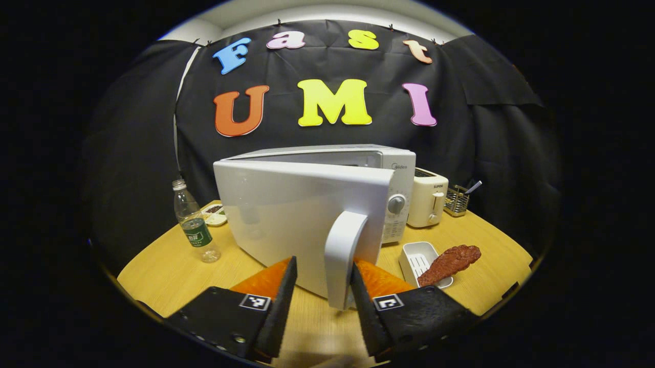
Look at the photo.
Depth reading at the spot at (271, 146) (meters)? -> 0.719 m
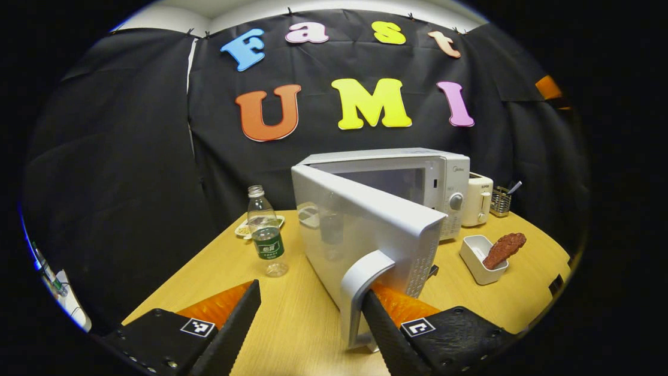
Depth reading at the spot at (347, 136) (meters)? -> 0.829 m
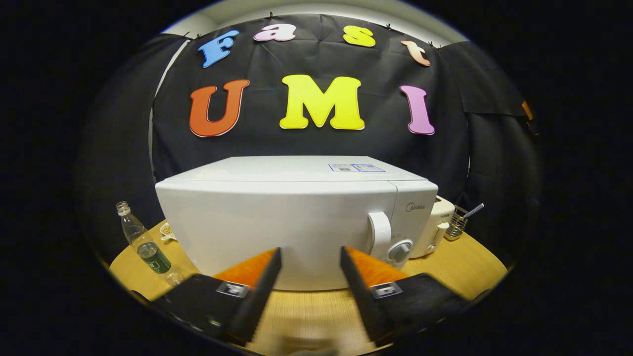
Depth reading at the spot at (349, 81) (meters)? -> 0.570 m
